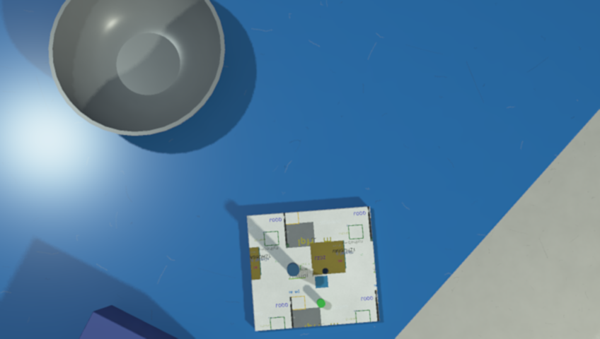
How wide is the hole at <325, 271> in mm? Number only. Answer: 5
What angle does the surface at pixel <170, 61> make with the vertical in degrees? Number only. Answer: 90
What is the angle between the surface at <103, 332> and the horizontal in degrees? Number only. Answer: 0
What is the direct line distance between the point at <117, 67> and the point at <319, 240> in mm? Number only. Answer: 221
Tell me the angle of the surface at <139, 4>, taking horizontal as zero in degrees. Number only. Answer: 48
